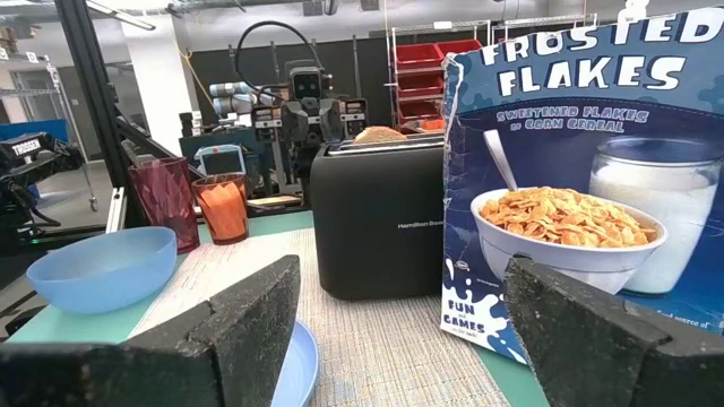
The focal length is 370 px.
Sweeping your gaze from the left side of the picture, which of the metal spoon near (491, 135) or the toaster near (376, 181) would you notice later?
The metal spoon
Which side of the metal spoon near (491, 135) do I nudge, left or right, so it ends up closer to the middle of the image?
Right
